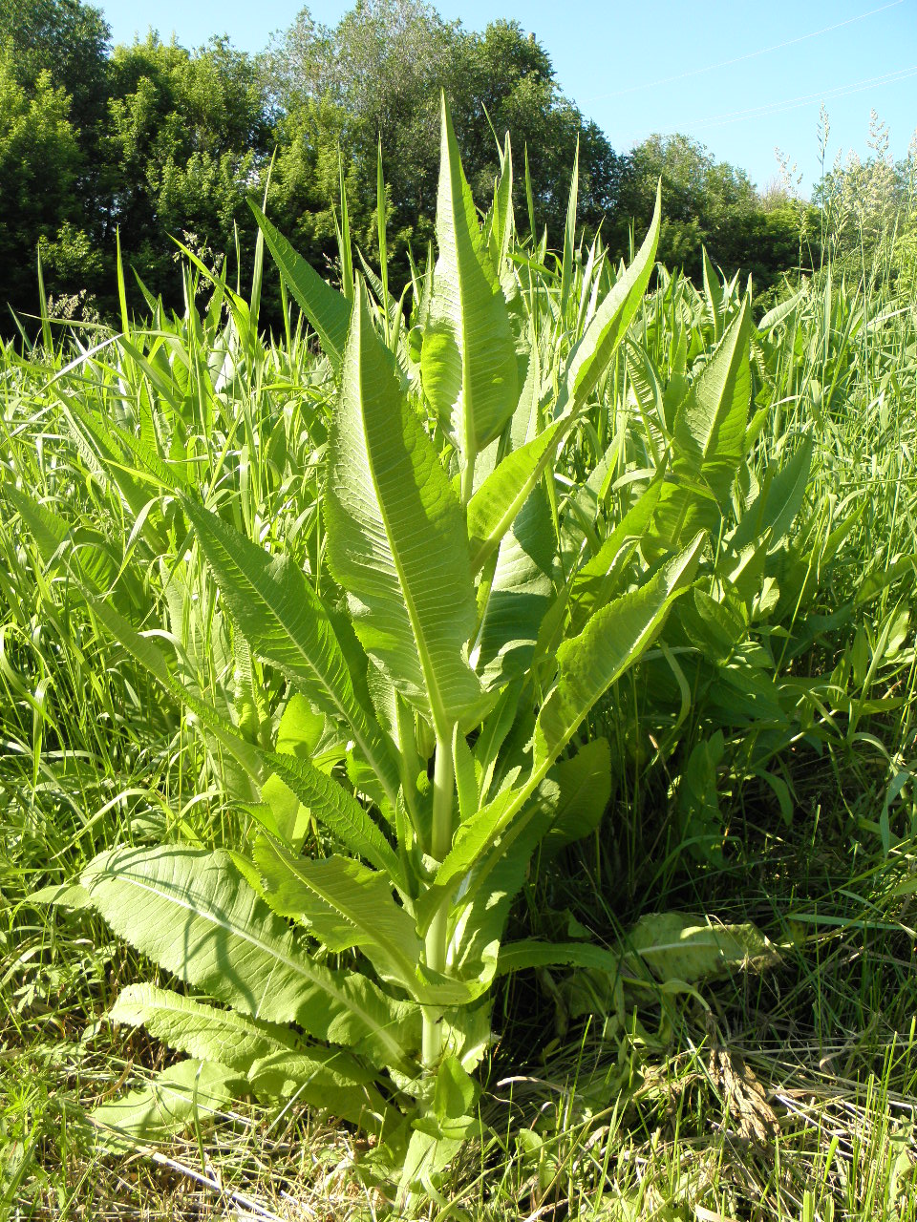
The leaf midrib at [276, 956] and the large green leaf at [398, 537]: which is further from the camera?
leaf midrib
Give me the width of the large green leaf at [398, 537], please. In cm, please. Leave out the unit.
10.6
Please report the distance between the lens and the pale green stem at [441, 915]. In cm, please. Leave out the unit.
108.4
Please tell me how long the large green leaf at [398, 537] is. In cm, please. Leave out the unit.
36.1
